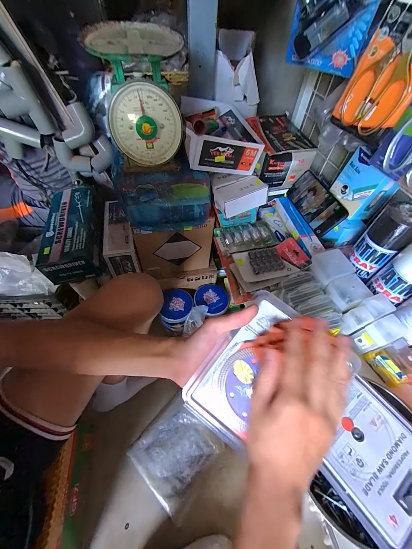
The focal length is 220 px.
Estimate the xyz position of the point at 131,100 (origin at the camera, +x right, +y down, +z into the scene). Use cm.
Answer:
(-13.5, -31.4, 39.4)

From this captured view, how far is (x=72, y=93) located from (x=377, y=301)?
0.827 metres

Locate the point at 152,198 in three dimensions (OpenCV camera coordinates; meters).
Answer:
(-0.118, -0.168, 0.481)

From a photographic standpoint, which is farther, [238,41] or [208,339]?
[238,41]

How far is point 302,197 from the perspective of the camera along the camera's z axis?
533 millimetres

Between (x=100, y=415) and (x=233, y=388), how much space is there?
2.127 ft

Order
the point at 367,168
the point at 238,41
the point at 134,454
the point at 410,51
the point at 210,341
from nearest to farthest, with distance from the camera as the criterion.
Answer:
the point at 210,341 → the point at 410,51 → the point at 367,168 → the point at 134,454 → the point at 238,41

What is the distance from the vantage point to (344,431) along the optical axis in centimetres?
30.5

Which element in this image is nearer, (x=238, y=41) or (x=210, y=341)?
(x=210, y=341)

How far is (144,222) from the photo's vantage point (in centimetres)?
51.9

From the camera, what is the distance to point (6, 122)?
0.515 m

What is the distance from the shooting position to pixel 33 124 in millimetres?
532

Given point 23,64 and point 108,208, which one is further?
point 108,208

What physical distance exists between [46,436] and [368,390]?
509mm

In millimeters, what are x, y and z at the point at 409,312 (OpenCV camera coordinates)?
(319, 60, 342)

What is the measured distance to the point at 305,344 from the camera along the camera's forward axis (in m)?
0.238

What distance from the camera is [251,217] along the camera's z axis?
54.9cm

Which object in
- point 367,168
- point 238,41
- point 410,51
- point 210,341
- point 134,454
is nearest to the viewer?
point 210,341

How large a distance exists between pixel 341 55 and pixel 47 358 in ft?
2.202

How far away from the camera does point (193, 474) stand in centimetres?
58.1

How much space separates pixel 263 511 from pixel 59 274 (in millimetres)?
554

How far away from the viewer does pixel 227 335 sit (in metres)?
0.276

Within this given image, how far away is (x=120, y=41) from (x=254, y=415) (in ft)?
1.982
